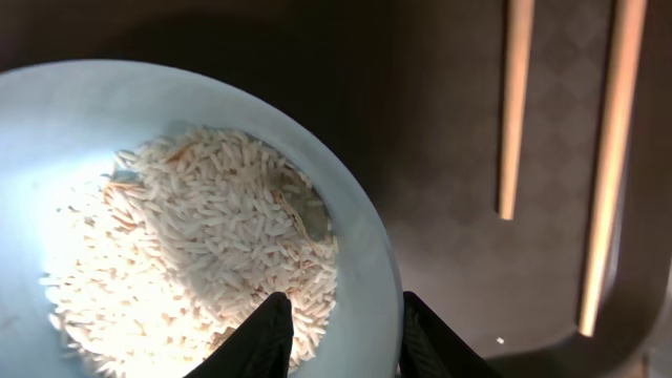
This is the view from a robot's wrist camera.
Quick one: lateral offset from the jaws to the light blue bowl at [85, 108]? Answer in cm. Positive means right.
-6.2
I need the approach-axis distance from the fingertips to the light blue bowl at [85, 108]. Answer in cm.
1.3
In the gripper's own coordinates, how far up or down is the light blue bowl at [85, 108] from its approach axis? Answer in cm. Positive means down.
-5.4
